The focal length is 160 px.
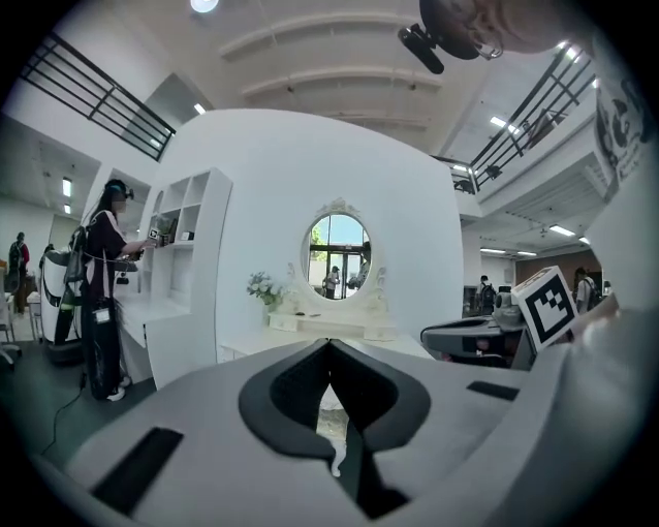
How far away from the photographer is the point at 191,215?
3.258ft

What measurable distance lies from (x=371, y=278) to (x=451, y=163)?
12.846 feet

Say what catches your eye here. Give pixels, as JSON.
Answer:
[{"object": "person", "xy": [103, 300]}]

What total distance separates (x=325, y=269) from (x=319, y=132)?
3.941 feet

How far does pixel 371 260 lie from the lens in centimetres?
95.9

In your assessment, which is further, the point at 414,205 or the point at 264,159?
the point at 264,159

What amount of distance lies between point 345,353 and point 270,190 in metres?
1.288

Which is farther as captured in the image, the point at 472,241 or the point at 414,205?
the point at 472,241

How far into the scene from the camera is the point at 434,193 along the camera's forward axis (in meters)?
0.990

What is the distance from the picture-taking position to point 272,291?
90.1 centimetres

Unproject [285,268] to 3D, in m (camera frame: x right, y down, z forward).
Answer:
(-0.293, 0.031, 1.018)

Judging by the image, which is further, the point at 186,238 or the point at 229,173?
the point at 229,173

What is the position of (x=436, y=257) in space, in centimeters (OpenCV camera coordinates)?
(72.7, -3.9, 94.3)

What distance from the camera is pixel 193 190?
1.014 meters

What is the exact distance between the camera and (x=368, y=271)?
96.5 cm

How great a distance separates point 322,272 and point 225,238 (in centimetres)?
85.9

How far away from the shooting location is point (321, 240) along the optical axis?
1029 mm

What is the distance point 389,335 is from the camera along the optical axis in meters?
0.780
